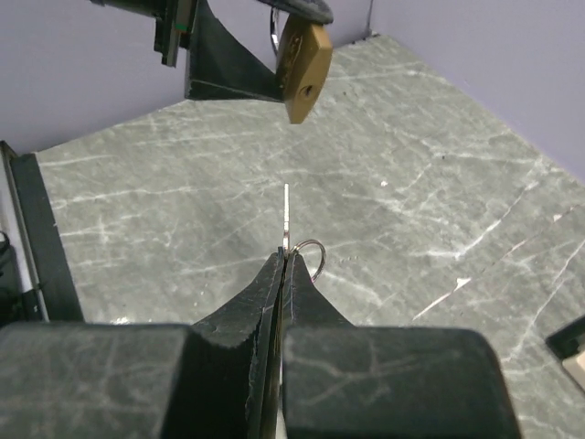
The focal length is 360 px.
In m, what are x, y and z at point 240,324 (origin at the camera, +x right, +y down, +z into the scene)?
(-0.013, 0.023, 0.078)

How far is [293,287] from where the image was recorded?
0.10 meters

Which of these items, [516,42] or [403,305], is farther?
[516,42]

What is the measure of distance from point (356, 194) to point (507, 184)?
0.24 metres

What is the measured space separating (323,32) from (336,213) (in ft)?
1.02

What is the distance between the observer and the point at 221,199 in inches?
20.26

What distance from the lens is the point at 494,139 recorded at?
601 mm

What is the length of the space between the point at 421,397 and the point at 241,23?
699mm

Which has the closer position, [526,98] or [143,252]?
[143,252]

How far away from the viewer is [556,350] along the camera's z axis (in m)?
0.40

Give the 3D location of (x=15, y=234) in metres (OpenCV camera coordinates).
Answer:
(-0.377, 0.023, 0.471)

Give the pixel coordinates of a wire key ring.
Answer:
(311, 251)

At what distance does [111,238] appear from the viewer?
18.66 inches

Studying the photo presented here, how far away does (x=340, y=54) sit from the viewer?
725 mm

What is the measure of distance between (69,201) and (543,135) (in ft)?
2.42

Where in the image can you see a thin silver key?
(286, 215)

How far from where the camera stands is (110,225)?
485mm

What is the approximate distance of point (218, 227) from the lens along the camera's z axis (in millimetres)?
489

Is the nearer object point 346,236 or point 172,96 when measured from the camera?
point 346,236
